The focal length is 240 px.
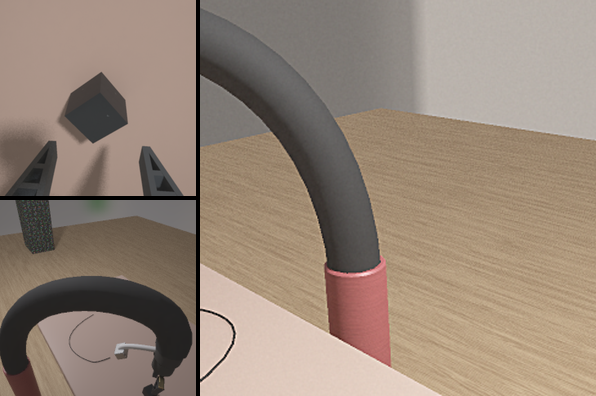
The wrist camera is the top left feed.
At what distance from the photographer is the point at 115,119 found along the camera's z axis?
0.166 m

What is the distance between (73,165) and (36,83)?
0.095m

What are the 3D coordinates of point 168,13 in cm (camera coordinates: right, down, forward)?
(4.6, -5.6, 15.8)

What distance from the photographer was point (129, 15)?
0.524ft

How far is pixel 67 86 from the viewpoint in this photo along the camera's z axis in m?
0.190

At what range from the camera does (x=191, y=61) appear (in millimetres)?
175

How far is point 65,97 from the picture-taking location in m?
0.195

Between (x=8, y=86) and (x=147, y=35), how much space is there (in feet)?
0.378

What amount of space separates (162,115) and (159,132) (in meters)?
0.019

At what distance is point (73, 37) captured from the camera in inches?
6.64

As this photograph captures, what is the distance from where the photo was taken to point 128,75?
0.183 metres

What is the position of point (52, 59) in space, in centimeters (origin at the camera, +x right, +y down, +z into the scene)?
(-3.4, -2.9, 17.8)

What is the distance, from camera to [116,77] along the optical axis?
0.184 m

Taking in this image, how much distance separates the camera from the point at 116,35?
167 mm

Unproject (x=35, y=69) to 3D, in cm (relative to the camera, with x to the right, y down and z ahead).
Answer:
(-4.9, -2.2, 18.3)
